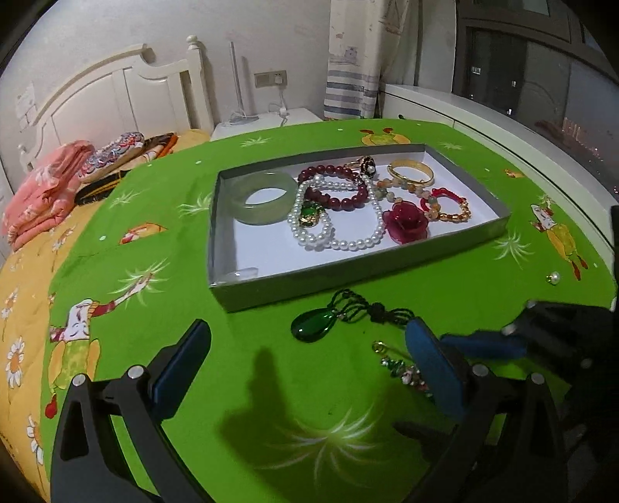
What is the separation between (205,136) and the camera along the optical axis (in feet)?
3.262

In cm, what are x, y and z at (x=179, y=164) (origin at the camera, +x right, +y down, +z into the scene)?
(-23.4, -16.3, 36.5)

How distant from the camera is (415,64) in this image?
68.1cm

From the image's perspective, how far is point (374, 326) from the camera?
0.503 ft

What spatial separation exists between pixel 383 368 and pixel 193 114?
4.609 ft

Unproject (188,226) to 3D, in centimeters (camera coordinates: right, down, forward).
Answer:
(-13.1, -3.0, 23.6)

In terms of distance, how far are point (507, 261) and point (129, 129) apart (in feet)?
5.259

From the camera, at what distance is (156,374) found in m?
0.066

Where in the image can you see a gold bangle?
(410,172)

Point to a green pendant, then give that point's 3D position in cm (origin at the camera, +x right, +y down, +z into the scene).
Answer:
[313,327], at (0.3, 4.8, 15.3)

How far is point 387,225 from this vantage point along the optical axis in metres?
0.204

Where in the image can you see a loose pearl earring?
(553,278)

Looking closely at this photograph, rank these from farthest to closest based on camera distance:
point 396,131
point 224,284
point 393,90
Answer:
point 393,90 → point 396,131 → point 224,284

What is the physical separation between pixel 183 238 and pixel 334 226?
15.4 centimetres

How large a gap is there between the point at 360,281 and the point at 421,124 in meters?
0.509

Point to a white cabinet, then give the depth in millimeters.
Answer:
(484, 116), 408 millimeters

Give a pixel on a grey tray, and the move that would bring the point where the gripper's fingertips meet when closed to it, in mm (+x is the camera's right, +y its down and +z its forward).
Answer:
(347,268), offset (26, -25, 30)

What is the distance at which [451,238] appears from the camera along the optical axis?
0.561 feet

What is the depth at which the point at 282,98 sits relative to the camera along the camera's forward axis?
1.124 meters

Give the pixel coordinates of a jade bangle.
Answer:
[263,197]

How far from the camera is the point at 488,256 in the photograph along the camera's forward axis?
0.187m

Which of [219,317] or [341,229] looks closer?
[219,317]

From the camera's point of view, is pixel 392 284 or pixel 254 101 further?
pixel 254 101
